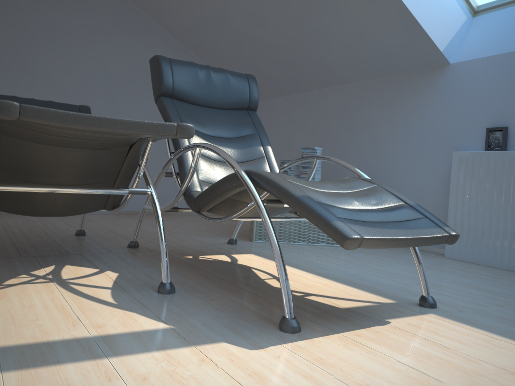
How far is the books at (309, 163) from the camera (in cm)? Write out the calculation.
Edges: (312, 146), (311, 180)
True span ~ 28.7 cm
Span in pixels = sqrt((312 - 311)**2 + (180 - 146)**2) = 34 px
Focal length ~ 450 px
Distance from the camera = focal length * true span / span in pixels = 450 * 28.7 / 34 = 379.9 cm
